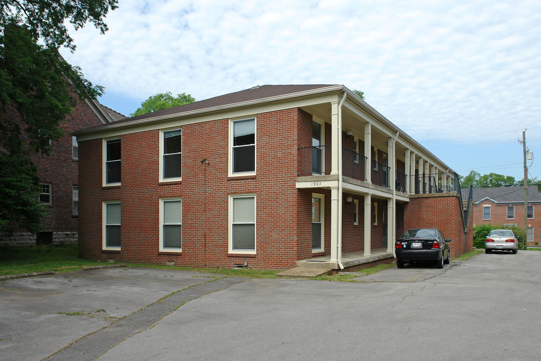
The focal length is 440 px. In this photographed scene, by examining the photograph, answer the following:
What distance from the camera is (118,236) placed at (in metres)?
18.4

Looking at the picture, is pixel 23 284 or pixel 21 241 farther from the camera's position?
pixel 21 241

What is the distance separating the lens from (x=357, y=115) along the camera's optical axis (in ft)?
50.9

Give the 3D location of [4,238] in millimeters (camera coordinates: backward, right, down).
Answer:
(-21281, -12895, 2840)

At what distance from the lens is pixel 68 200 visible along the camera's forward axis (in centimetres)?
2438

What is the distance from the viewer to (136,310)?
8086 millimetres

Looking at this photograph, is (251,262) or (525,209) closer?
(251,262)

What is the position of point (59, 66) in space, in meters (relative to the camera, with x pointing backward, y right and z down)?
(-17.84, -8.60, -4.63)

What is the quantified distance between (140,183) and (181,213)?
2.49m

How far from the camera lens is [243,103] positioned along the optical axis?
1490 centimetres

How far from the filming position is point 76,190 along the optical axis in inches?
979

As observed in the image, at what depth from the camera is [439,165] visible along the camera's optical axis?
31.6 m

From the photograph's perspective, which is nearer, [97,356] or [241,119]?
[97,356]

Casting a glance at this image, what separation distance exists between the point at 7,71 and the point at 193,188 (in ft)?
24.4

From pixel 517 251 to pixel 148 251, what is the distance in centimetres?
2546

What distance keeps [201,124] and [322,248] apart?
6.46 meters

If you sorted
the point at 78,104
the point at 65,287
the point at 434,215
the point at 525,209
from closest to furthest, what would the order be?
the point at 65,287, the point at 434,215, the point at 78,104, the point at 525,209

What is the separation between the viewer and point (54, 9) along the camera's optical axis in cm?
1650

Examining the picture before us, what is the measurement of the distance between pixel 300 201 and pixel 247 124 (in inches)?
134

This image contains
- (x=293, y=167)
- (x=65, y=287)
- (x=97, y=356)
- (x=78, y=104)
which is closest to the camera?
(x=97, y=356)

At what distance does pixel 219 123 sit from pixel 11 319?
9950 millimetres

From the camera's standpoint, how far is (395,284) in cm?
1113

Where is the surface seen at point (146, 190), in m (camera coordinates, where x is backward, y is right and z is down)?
(-17.48, -4.95, 0.41)
